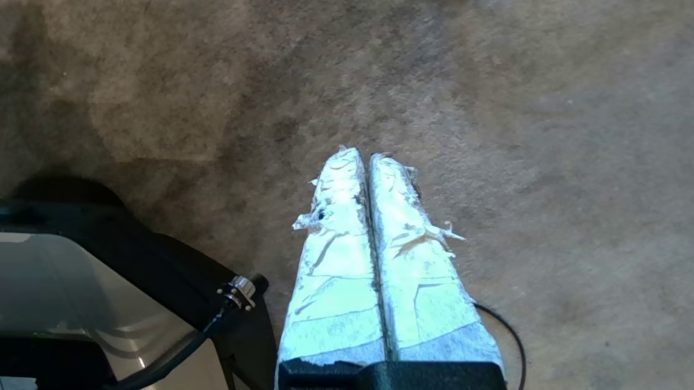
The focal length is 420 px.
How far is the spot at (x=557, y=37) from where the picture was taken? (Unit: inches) 20.9 in
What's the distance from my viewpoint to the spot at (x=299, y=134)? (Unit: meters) 0.556 m
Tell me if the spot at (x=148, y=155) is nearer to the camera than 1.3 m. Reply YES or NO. YES
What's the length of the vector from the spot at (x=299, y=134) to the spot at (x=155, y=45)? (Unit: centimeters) 21.6 cm
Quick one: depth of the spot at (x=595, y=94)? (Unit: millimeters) 554 mm
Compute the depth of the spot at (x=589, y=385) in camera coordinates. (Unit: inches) 27.7 in
